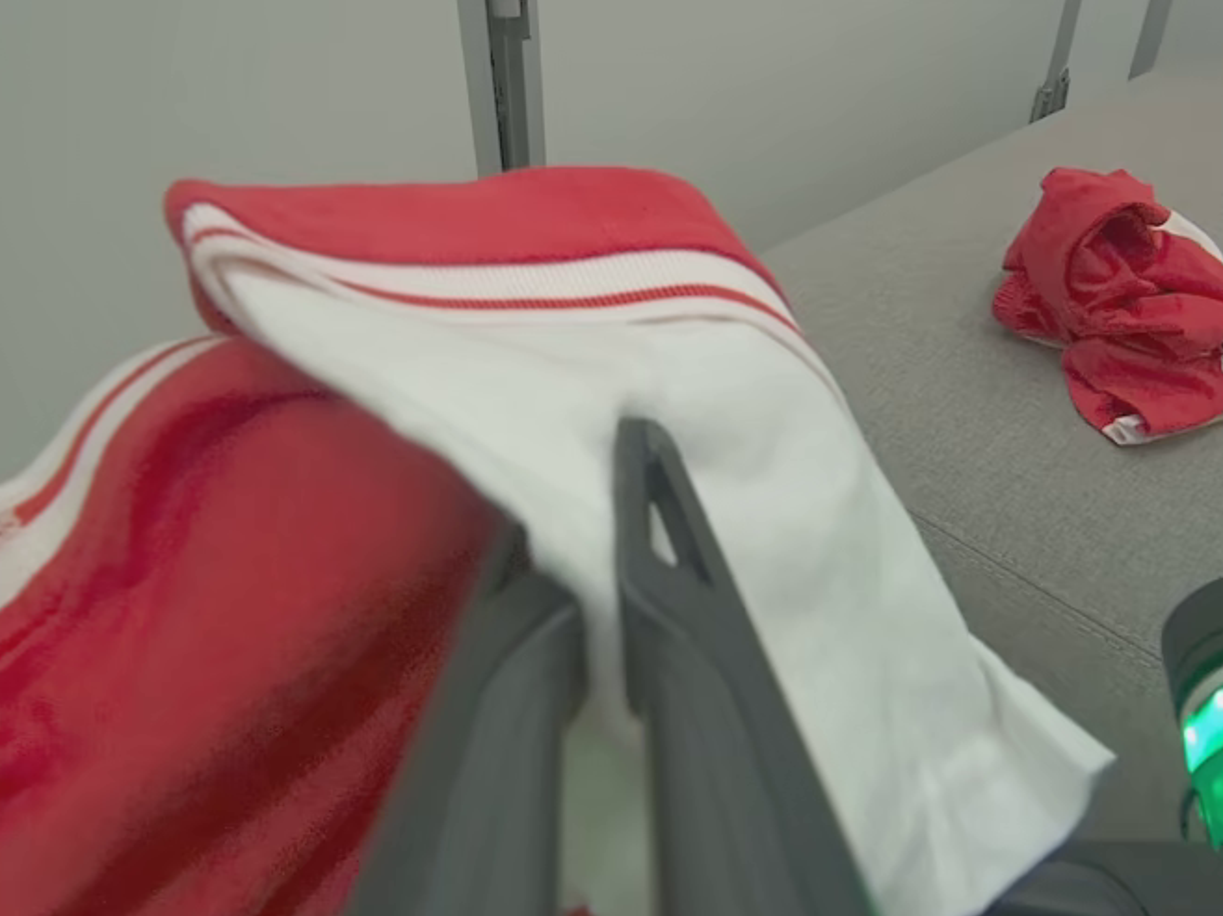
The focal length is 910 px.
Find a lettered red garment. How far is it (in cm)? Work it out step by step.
Location: (1147, 303)
Edges: (1077, 407), (1209, 240)
Size in pixels = sqrt((1209 - 1077)^2 + (407 - 240)^2) = 213 px
Actual size ≈ 11.3 cm
Depth = focal length * actual size / size in pixels = 910 * 11.3 / 213 = 48.3 cm
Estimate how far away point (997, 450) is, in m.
0.466
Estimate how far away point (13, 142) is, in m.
0.506
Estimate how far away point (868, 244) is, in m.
0.661
